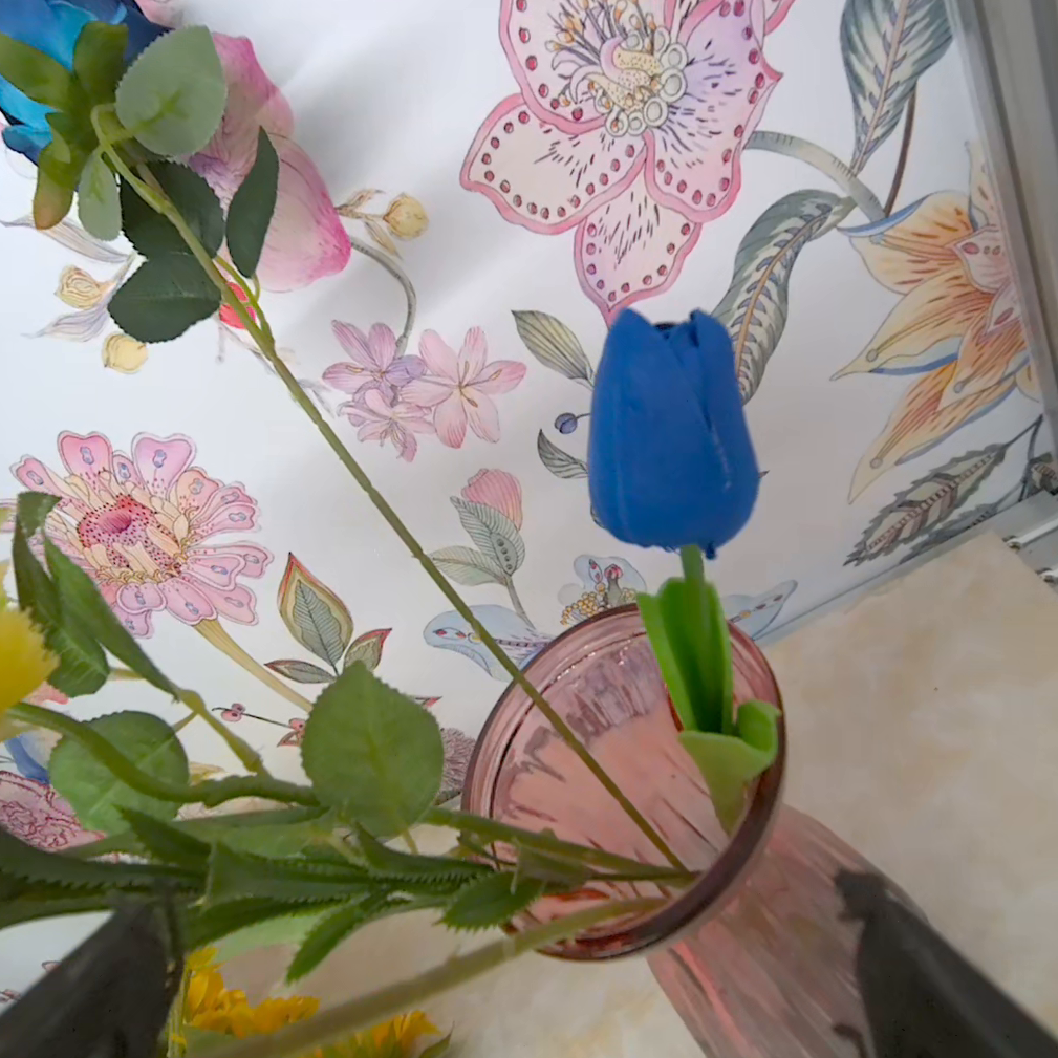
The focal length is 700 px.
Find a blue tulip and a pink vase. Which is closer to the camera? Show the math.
Blue tulip: pixel (674, 476), depth ≈ 13.0 cm
Pink vase: pixel (752, 943), depth ≈ 20.1 cm
Comparison: 13.0 < 20.1
Answer: blue tulip
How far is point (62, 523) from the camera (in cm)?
40.9
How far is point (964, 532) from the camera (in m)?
0.44
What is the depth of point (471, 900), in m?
0.17
